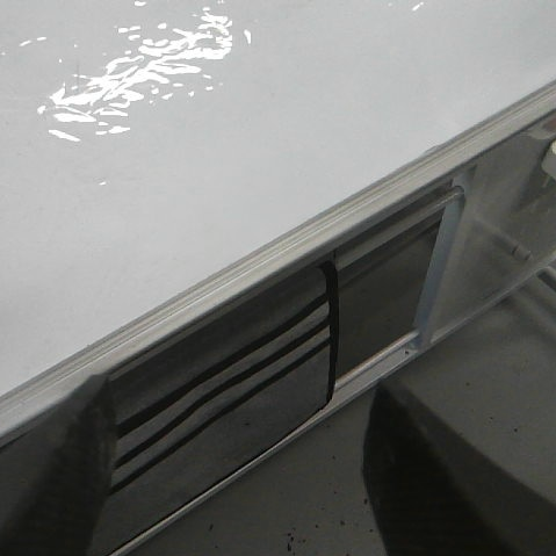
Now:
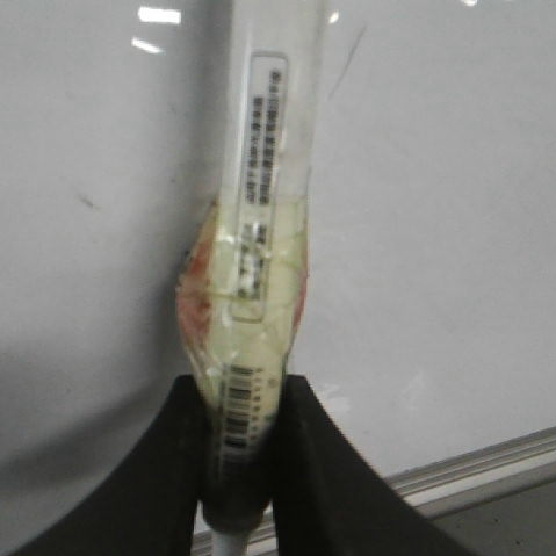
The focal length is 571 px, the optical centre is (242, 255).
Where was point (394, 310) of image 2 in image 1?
[158, 189]
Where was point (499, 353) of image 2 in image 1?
[230, 198]
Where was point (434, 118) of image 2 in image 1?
[131, 93]
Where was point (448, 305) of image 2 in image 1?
[186, 180]
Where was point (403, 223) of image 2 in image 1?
[140, 145]
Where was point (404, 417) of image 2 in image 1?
[193, 246]
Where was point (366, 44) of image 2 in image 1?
[82, 72]
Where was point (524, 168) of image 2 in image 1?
[190, 103]
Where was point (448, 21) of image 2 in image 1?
[116, 51]
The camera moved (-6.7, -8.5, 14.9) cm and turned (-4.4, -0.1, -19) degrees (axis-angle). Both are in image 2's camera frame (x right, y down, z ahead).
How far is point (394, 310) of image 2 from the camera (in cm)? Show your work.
Same point in image 1: (158, 189)
Lens distortion: small
With the camera's turn undone = (158, 189) rotated by (4.4, 0.1, 19) degrees = (192, 121)
Disparity in x = 192 - 394 = -202 px
Pixels from centre = 192 - 242 = -50 px
Depth = (focal length * move right - pixels from centre * move ahead) / disparity = (571 * (-6.7) - (-50) * 14.9) / (-202) = (-3825.7 - (-745)) / (-202) = -3080.7 / (-202) = 15.3 cm
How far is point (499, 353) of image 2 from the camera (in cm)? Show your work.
Same point in image 1: (230, 198)
Lens distortion: small
With the camera's turn undone = (230, 198) rotated by (4.4, 0.1, 19) degrees = (258, 153)
Disparity in x = 258 - 499 = -241 px
Pixels from centre = 258 - 242 = 16 px
Depth = (focal length * move right - pixels from centre * move ahead) / disparity = (571 * (-6.7) - 16 * 14.9) / (-241) = (-3825.7 - 238.4) / (-241) = -4064.1 / (-241) = 16.9 cm
